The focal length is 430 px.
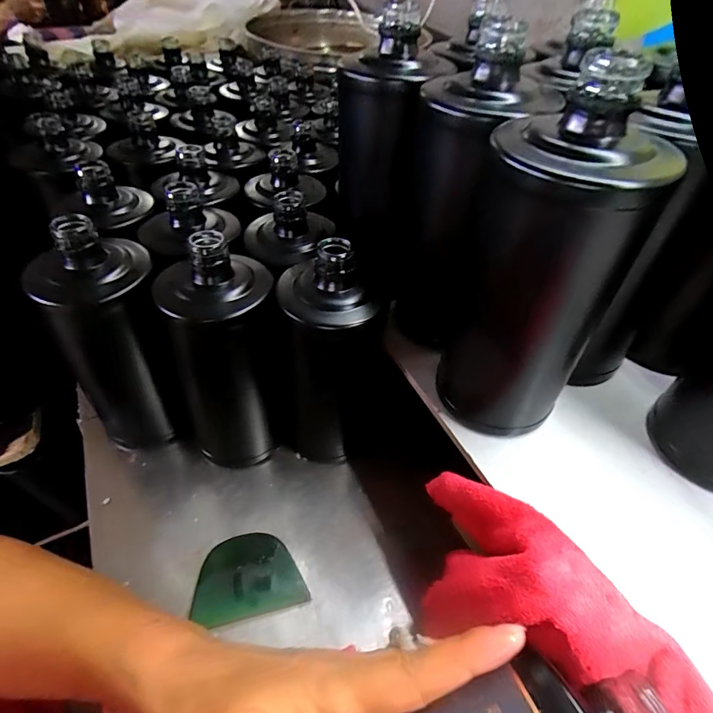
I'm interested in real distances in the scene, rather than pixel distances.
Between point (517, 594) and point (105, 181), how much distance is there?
40.5cm

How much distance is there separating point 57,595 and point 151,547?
3.66 inches

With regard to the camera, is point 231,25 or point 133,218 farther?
point 231,25

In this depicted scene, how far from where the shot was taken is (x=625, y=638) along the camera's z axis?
0.178 m

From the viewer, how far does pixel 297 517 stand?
35.0cm

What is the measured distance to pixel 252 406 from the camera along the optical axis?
0.450m

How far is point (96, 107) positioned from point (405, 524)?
0.606 metres

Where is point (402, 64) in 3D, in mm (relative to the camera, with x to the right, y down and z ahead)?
(30, -193, 283)

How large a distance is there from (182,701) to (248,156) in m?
0.449

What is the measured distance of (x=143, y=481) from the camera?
0.368 meters

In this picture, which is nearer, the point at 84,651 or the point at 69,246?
the point at 84,651

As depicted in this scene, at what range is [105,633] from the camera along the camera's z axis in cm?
21.0

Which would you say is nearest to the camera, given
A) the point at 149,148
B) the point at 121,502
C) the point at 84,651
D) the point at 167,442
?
the point at 84,651

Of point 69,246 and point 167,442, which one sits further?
point 167,442

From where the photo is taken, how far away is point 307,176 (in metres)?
0.444

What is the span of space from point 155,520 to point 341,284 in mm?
241

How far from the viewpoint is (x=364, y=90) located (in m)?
0.285

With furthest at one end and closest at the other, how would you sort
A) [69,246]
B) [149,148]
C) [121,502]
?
[149,148]
[121,502]
[69,246]

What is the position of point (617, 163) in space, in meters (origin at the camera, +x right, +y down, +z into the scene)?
(0.107, -0.079, 0.175)

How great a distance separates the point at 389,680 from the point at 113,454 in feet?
1.038

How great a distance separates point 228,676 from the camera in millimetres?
182

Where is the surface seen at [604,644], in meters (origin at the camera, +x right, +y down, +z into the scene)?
(0.103, 0.119, 0.177)

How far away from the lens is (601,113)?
17.3 centimetres
